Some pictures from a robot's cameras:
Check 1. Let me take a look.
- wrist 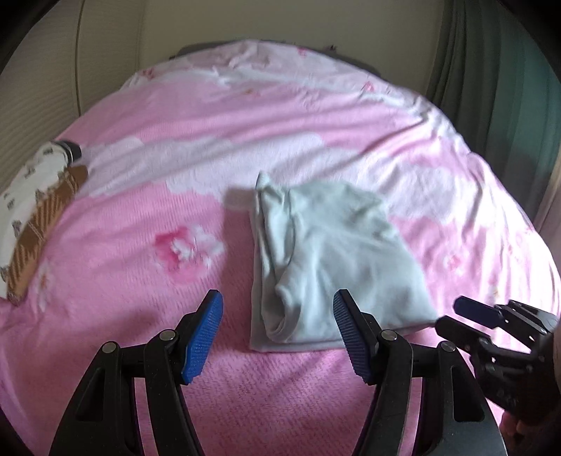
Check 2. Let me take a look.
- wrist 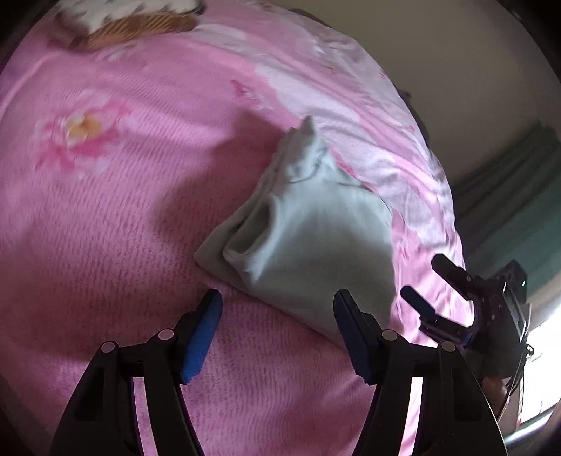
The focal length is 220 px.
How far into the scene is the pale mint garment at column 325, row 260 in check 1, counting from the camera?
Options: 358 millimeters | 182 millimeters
182 millimeters
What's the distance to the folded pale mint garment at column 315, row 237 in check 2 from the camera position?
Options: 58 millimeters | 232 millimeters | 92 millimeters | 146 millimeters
146 millimeters
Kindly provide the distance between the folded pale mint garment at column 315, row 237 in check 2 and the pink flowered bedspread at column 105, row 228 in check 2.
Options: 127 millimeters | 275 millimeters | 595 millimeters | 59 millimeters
127 millimeters
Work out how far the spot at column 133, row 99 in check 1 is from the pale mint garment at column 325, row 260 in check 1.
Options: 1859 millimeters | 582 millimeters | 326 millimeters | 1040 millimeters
582 millimeters
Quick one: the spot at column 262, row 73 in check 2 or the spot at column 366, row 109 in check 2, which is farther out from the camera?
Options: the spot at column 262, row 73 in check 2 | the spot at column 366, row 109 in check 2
the spot at column 366, row 109 in check 2
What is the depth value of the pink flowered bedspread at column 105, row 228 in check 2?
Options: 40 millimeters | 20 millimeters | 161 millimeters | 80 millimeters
80 millimeters
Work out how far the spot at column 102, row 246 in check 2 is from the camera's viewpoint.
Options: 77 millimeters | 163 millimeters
77 millimeters
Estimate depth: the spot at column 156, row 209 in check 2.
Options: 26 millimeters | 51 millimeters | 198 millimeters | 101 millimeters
101 millimeters
